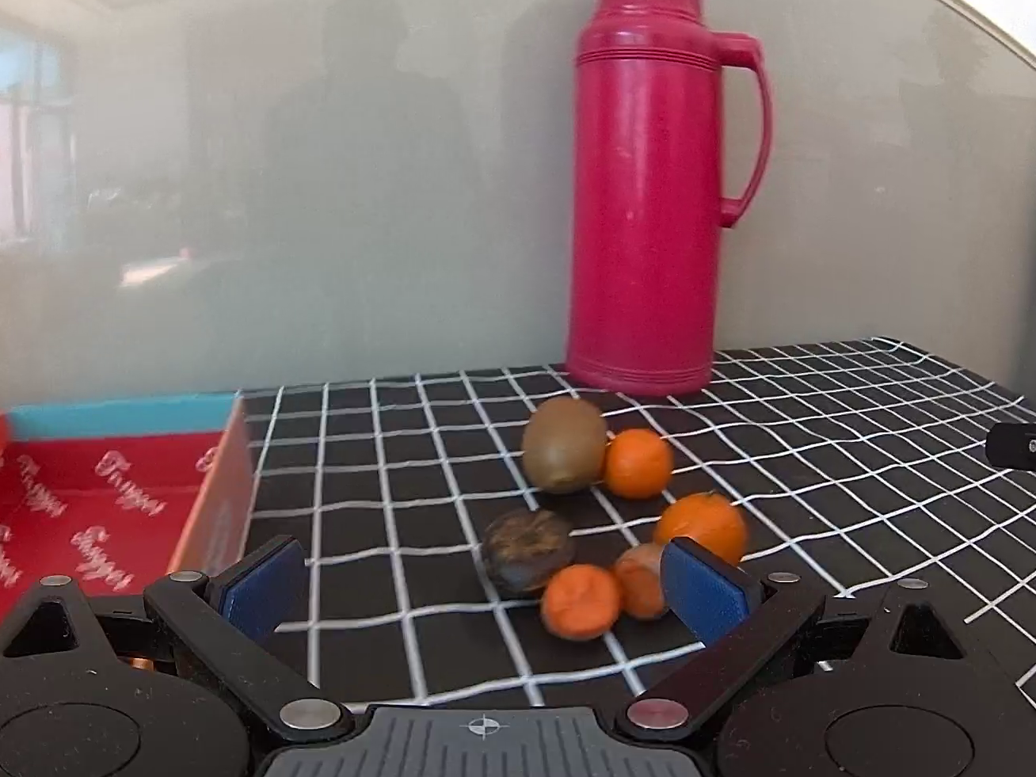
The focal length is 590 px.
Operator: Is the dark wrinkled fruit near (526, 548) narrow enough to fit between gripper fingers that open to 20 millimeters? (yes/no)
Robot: No
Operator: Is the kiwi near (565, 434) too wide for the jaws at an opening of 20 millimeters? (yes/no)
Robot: Yes
